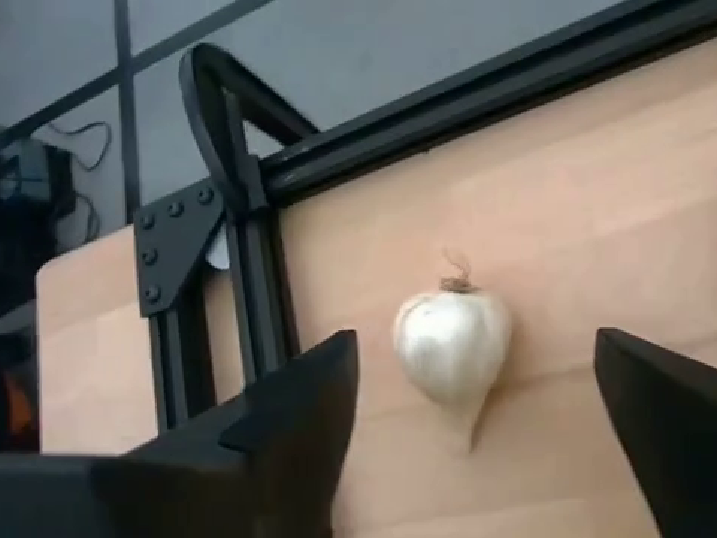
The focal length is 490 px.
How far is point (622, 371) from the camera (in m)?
0.093
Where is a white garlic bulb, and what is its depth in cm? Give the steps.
Position in the image: (451, 342)
Edges: (414, 384), (512, 320)
Size in pixels = sqrt((512 - 414)**2 + (384 - 320)**2) = 117 px
True size ~ 4.4 cm
Distance = focal length * true size / size in pixels = 490 * 4.4 / 117 = 18.4 cm
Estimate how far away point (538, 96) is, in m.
0.210
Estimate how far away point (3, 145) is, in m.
1.691
